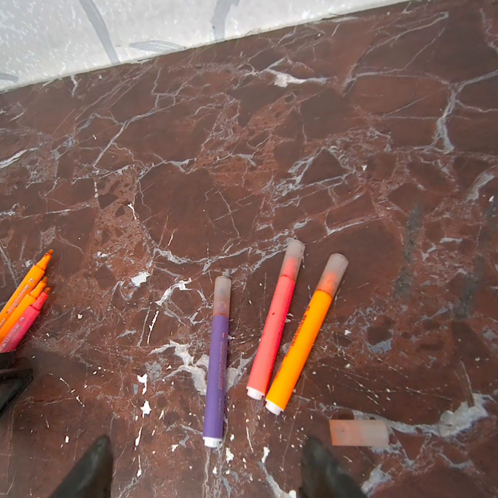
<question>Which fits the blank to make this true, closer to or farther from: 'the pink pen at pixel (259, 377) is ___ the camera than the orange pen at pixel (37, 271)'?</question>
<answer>Closer to.</answer>
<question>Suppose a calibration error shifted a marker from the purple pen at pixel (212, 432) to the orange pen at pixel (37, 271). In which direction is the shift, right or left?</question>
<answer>Left.</answer>
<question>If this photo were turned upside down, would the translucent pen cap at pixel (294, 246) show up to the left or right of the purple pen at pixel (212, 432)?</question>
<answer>Left.</answer>
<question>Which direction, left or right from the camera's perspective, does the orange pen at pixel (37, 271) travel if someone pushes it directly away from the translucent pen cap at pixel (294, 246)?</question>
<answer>Left.</answer>
